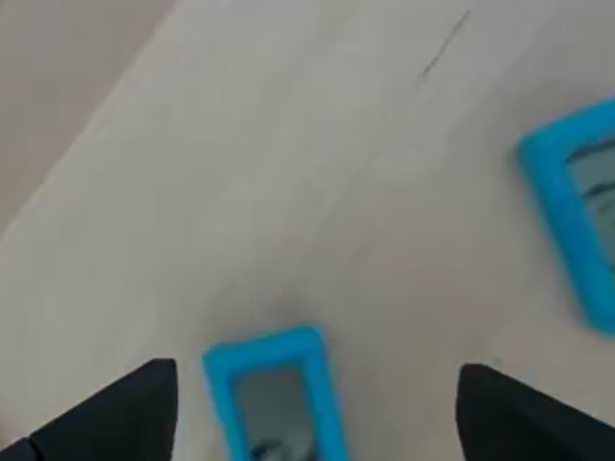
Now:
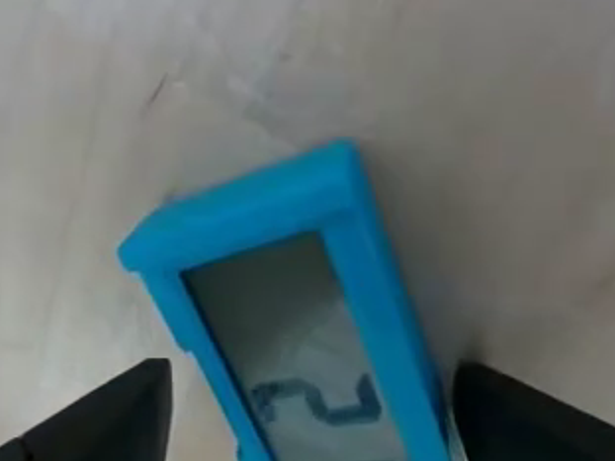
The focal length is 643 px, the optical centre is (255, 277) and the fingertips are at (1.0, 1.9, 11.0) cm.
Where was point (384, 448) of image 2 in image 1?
out of view
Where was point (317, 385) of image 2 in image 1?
[288, 447]
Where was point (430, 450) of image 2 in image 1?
out of view
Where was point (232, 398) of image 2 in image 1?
[240, 453]
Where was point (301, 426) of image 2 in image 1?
out of view
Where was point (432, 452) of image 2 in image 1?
out of view
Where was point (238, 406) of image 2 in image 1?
[242, 458]
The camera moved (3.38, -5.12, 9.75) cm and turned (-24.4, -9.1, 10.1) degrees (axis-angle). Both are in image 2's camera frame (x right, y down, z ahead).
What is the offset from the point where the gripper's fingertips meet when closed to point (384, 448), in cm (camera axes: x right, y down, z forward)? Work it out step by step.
Same point in image 1: out of view, so can't triangulate
Depth by eye ~ 9.8 cm
Right of the camera = (x - centre x) * depth / focal length = (384 - 255) * 9.8 / 643 = 2.0 cm
Down from the camera = (y - centre y) * depth / focal length = (448 - 277) * 9.8 / 643 = 2.6 cm
From the fingertips = (right, down, depth) - fingertips = (2.0, 2.6, 9.8) - (1.0, 1.9, 11.0) = (1.0, 0.7, -1.2) cm
Between the fingers? yes
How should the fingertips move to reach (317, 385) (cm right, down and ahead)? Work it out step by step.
Same point in image 1: (288, 447)
Lens distortion: small
Corrected for the turn = (288, 447) rotated by (24.4, 9.1, -10.1) degrees = (397, 152)
Disparity in y = 152 - 385 = -233 px
Pixels from centre = 152 - 277 = -125 px
Depth = (focal length * move down - pixels from centre * move ahead) / disparity = (643 * (-5.12) - (-125) * 9.75) / (-233) = (-3292.16 - (-1218.75)) / (-233) = -2073.41 / (-233) = 8.9 cm
Right of the camera = (x - centre x) * depth / focal length = (317 - 255) * 8.9 / 643 = 0.9 cm
Down from the camera = (y - centre y) * depth / focal length = (385 - 277) * 8.9 / 643 = 1.5 cm
From the fingertips = (right, down, depth) - fingertips = (0.9, 1.5, 8.9) - (1.0, 1.9, 11.0) = (-0.1, -0.4, -2.1) cm
Between the fingers? maybe
